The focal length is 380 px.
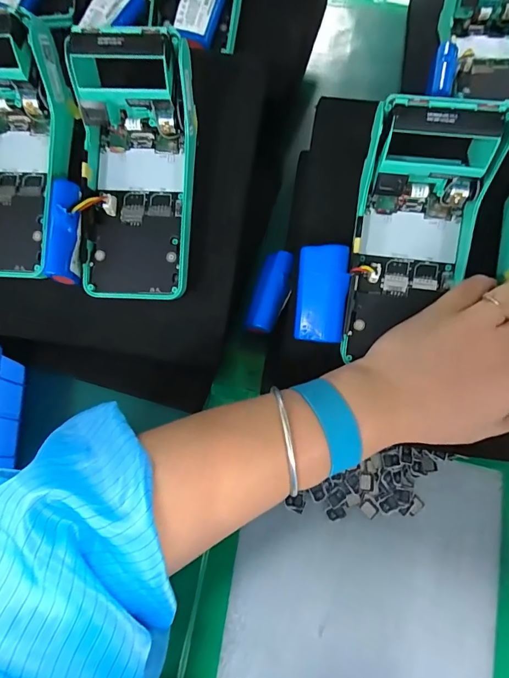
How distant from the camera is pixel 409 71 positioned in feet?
1.38

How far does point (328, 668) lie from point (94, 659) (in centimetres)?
19.8

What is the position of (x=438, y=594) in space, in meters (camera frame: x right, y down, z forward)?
(0.137, 0.190, 0.284)

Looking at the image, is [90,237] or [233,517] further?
[90,237]

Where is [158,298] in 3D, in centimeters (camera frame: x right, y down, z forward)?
(-6.9, -2.9, 27.7)

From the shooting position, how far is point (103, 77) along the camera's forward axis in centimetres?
28.4

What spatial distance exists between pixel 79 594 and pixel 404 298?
0.25 meters

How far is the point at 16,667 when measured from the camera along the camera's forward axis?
0.469 ft

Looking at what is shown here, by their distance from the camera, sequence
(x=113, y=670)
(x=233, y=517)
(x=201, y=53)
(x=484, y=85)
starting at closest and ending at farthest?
(x=113, y=670) < (x=233, y=517) < (x=201, y=53) < (x=484, y=85)

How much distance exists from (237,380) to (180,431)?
0.11m

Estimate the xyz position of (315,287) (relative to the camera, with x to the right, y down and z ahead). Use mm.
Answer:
(43, -36, 271)

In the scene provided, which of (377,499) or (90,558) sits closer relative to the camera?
(90,558)

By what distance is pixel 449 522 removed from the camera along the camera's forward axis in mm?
297

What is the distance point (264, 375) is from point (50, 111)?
251 millimetres

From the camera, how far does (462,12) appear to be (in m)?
0.40

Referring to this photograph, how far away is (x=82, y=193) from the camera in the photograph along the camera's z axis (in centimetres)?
27.7

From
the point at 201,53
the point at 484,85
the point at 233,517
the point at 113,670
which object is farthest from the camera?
the point at 484,85

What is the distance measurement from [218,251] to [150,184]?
7.1cm

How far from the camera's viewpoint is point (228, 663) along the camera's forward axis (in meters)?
0.27

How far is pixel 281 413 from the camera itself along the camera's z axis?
0.21 m

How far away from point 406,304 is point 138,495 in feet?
0.69

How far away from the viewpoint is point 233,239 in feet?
0.96

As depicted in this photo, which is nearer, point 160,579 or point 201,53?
point 160,579
